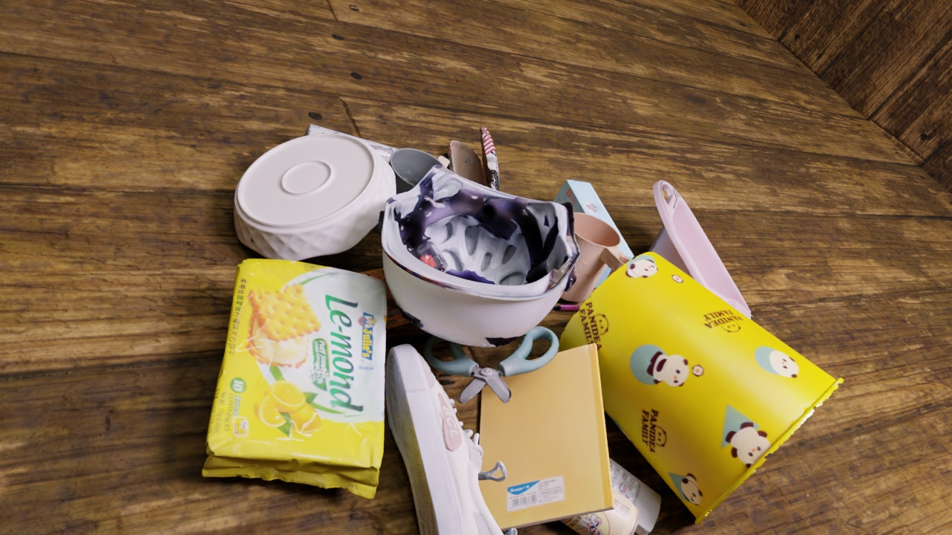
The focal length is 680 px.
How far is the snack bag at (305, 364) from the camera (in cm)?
67.6
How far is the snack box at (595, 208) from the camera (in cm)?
107.7
